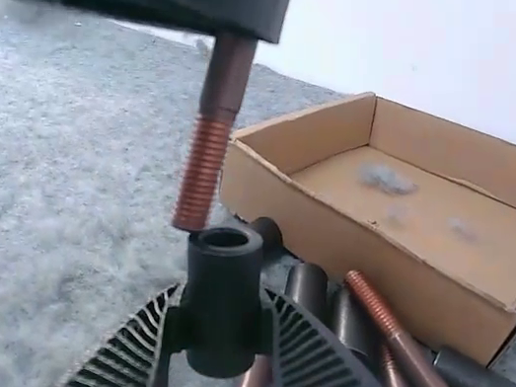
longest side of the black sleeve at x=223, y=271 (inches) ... 1.4
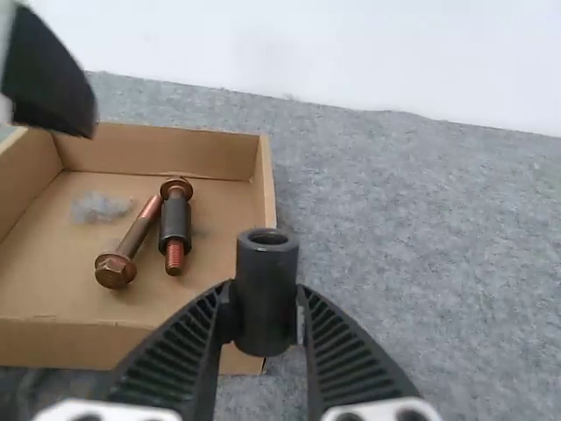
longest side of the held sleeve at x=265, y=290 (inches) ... 1.5
